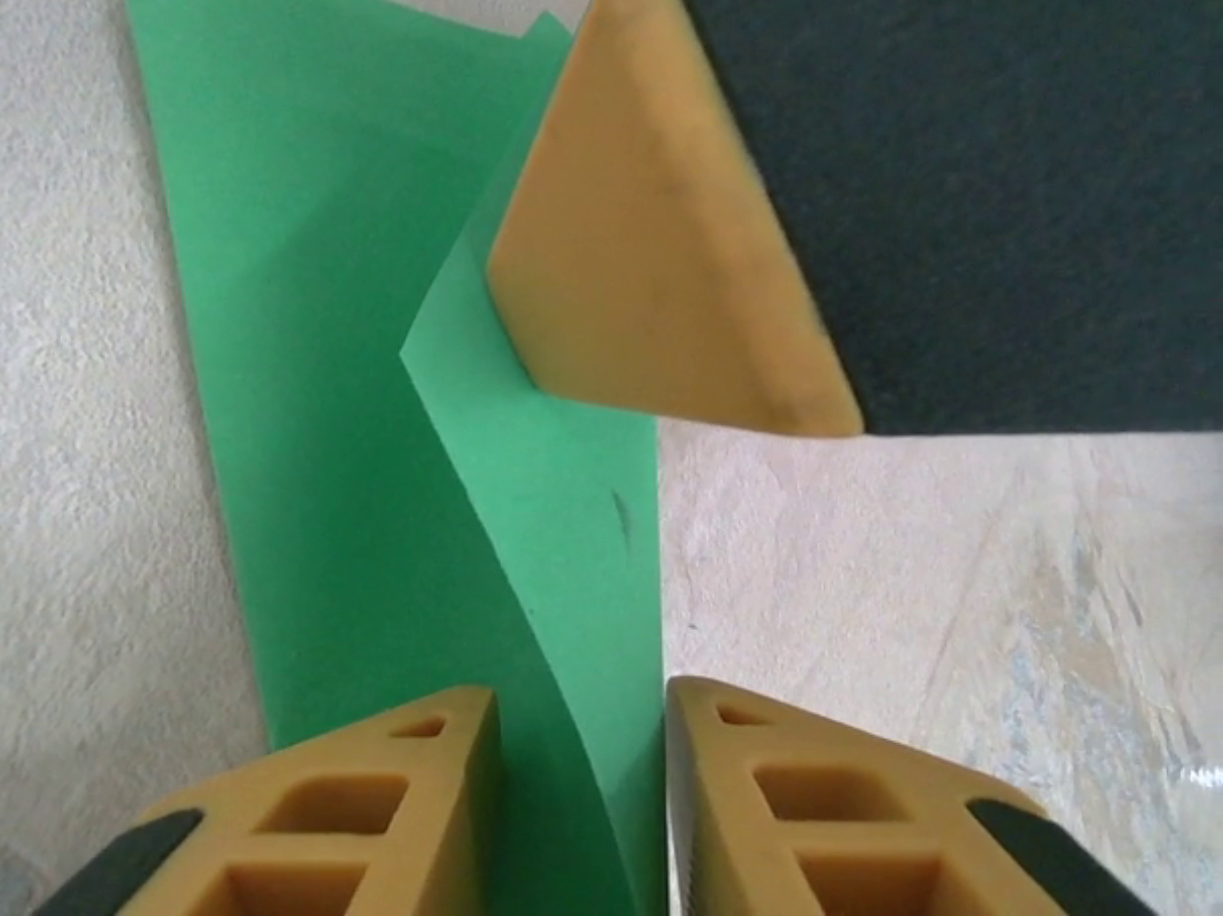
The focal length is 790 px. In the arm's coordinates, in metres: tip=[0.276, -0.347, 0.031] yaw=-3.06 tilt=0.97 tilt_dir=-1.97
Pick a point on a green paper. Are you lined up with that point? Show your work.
Green paper: at (440, 523)
Where the gripper would land if lowered vertically: (575, 713)
Gap right in the image ≈ -0.014 m
Gap up in the image ≈ 0.023 m
Image right, in the arm's axes = (cos(yaw), sin(yaw)) = (cos(-3.06), sin(-3.06)) = (-0.997, -0.082)
Image up, in the arm's axes = (-sin(yaw), cos(yaw)) = (0.082, -0.997)
Move = gap right × image right + gap up × image up = -0.014 × (-0.997, -0.082) + 0.023 × (0.082, -0.997) = (0.016, -0.022) m
Target = tip + move = (0.276, -0.347) + (0.016, -0.022) = (0.292, -0.369) m
Length of the move = √(0.016² + (-0.022)²) = 0.027 m
Lined up (within 0.02 m)? 0.027 ≥ 0.02, so no
